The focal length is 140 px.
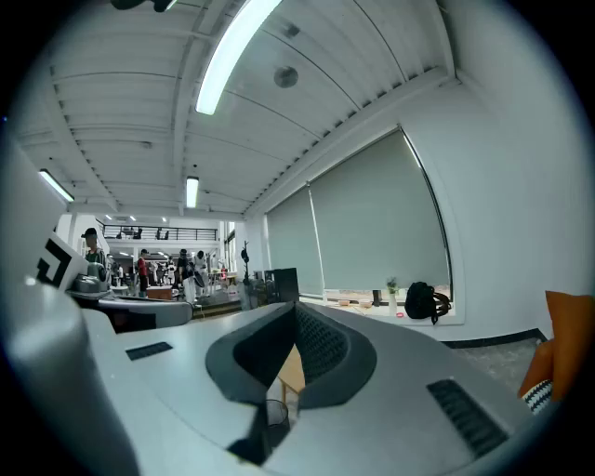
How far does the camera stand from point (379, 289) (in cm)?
153.1

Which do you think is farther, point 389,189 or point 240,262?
point 240,262

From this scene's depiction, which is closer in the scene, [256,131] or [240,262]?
[256,131]

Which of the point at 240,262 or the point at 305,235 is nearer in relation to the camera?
the point at 305,235

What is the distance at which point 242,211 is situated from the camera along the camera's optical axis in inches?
164.98

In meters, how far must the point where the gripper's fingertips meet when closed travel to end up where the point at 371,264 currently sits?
1.828

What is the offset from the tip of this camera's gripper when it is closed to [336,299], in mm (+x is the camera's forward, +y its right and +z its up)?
(1998, 635, -1006)

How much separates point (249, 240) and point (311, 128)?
10.929 ft

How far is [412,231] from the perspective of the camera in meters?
1.282

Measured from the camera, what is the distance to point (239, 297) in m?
3.451

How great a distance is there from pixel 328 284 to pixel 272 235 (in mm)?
1903

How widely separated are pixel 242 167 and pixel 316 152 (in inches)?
51.89

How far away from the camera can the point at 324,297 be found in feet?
7.074

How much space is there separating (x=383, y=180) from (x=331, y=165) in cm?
87.4

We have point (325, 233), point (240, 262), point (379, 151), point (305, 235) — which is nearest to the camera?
point (379, 151)

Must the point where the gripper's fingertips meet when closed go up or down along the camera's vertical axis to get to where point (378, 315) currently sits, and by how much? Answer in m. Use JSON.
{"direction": "down", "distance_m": 0.856}

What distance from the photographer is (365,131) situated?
1490 millimetres

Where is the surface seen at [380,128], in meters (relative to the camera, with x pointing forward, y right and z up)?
(1.357, 1.049, 1.333)

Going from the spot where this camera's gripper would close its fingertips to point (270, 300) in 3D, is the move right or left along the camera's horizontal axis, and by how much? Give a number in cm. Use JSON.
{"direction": "left", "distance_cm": 42.1}

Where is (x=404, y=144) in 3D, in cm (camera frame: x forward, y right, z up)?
(126.4, 129.4, 108.5)

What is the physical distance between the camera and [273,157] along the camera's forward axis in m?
2.181

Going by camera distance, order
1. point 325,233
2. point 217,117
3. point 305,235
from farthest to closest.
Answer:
point 305,235
point 325,233
point 217,117

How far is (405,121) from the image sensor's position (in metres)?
1.081

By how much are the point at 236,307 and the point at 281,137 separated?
3.863 meters

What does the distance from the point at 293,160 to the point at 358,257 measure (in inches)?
76.51

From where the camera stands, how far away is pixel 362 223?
68.77 inches

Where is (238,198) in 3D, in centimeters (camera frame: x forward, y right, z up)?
(334.4, -149.4, 91.8)
